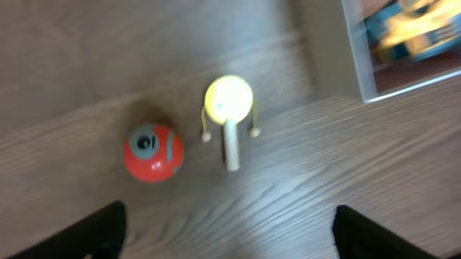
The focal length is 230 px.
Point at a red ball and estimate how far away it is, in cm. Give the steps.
Position in the image: (154, 147)
Endpoints: (124, 153), (183, 153)
Size in the image = 183 − 124 = 59 px
True size ≈ 5.3 cm
Distance = focal length × true size / size in the image = 230 × 5.3 / 59 = 20.7 cm
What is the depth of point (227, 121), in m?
0.26
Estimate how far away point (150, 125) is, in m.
0.23
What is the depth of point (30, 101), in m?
0.24
